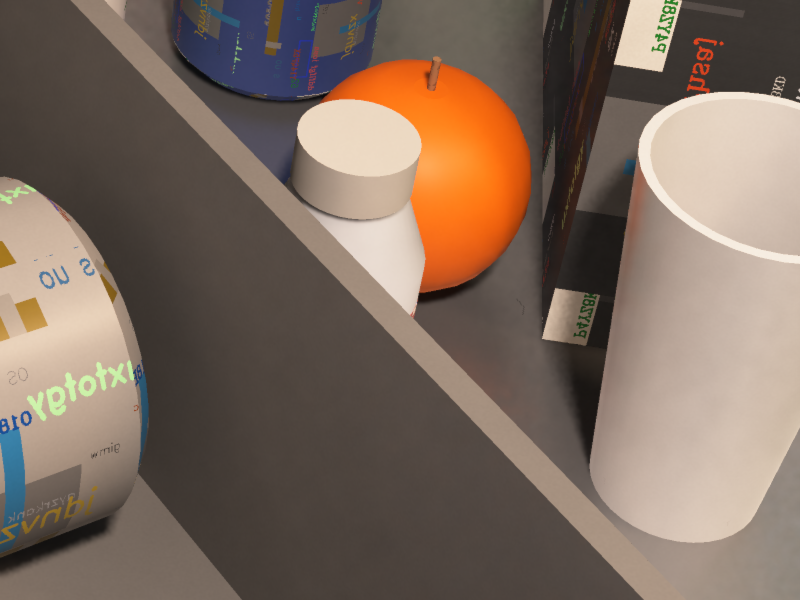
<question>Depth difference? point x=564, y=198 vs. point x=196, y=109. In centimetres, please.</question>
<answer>13.9</answer>
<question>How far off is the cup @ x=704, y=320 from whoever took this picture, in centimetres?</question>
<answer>60.7</answer>
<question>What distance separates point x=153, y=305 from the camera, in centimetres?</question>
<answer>61.3</answer>
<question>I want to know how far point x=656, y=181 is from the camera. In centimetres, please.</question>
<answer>60.4</answer>
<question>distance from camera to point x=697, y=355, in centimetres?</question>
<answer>61.6</answer>
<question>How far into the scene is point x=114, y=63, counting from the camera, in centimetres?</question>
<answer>59.2</answer>
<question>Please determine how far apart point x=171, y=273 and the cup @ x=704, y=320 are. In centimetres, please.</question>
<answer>13.1</answer>
